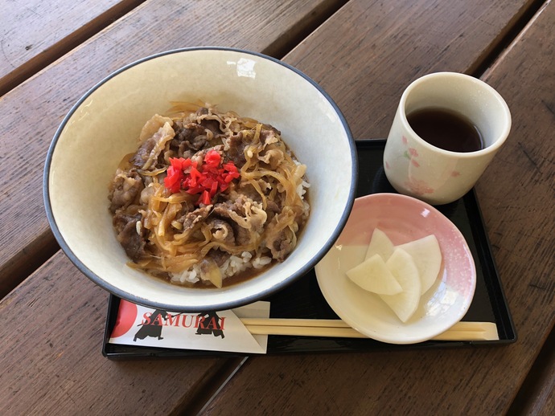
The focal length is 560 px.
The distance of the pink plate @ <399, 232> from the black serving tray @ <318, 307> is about 6.8 centimeters.
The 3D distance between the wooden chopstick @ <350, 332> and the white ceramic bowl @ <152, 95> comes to 17.5 centimeters.
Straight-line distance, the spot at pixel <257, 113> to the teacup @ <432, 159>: 10.8 centimeters.
